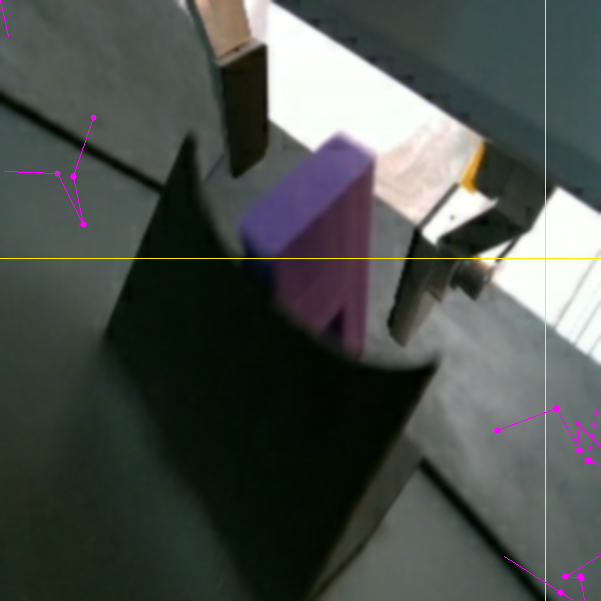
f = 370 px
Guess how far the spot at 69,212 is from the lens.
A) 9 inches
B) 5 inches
A
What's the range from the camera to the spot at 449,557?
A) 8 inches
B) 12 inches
A
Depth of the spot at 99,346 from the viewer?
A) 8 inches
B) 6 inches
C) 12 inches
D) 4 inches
B
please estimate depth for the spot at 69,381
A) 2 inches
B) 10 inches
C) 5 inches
C
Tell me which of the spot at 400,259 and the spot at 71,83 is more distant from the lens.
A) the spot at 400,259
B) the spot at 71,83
A
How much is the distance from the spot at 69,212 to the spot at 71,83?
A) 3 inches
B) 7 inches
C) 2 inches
B
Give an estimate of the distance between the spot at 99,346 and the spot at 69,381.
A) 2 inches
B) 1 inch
B
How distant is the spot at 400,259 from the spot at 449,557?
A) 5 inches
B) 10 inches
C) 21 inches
B
